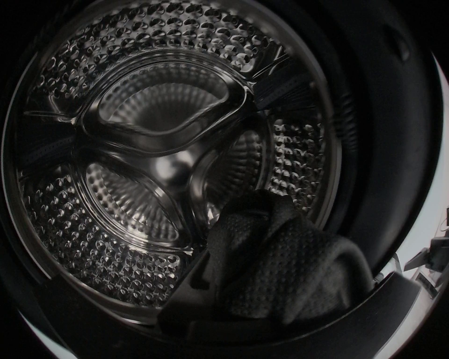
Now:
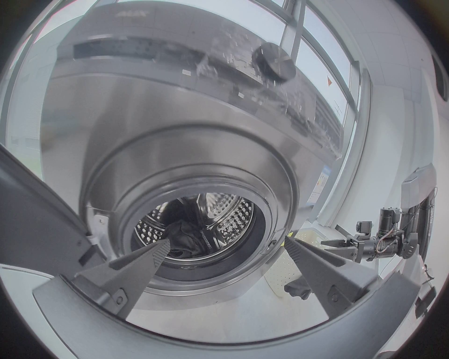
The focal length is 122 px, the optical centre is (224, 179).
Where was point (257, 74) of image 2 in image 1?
out of view
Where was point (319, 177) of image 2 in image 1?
out of view
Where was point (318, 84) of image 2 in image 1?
out of view
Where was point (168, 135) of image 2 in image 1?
out of view
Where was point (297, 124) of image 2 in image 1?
out of view
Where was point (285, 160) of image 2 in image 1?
out of view
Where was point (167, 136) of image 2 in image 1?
out of view
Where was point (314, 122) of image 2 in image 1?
out of view
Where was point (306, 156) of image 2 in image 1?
out of view
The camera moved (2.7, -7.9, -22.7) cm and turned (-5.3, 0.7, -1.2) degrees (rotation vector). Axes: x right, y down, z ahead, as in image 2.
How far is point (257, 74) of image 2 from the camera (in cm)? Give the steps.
In image 1: out of view, so can't triangulate
Depth by eye: about 10.9 cm
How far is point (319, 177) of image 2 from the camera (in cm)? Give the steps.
In image 1: out of view, so can't triangulate
Depth by eye: about 24.6 cm
